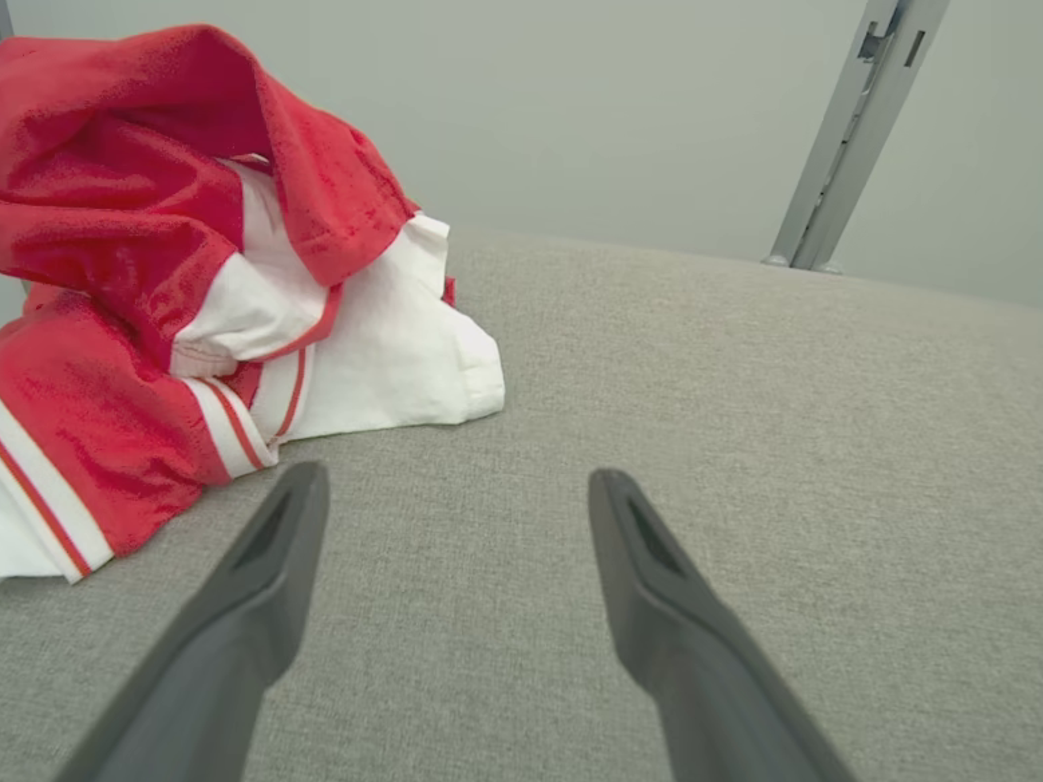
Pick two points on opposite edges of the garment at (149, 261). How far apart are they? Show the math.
Actual span ≈ 16.3 cm
Edge pixels: (60, 40), (235, 475)
Apparent span = √((235 − 60)² + (475 − 40)²) = 469 px
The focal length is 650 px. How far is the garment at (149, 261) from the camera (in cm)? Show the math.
Depth = focal length × actual span ÷ apparent span = 650 × 16.3 ÷ 469 = 22.6 cm
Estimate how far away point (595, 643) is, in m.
0.223
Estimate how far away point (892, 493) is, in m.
0.280
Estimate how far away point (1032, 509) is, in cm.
27.7
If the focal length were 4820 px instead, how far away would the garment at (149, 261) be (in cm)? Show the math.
Depth = focal length × actual span ÷ apparent span = 4820 × 16.3 ÷ 469 = 167.5 cm
